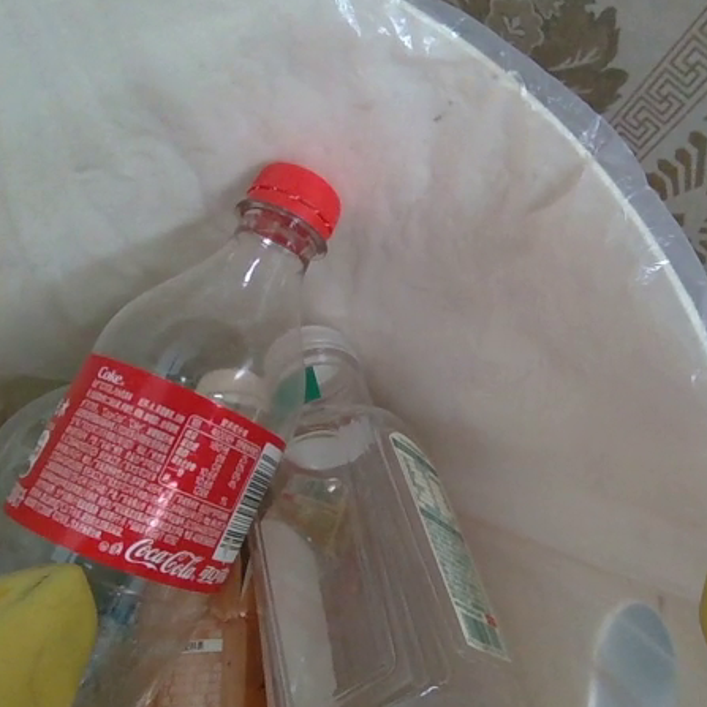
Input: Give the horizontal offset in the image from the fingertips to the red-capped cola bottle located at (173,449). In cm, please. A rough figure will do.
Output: left: 6 centimeters
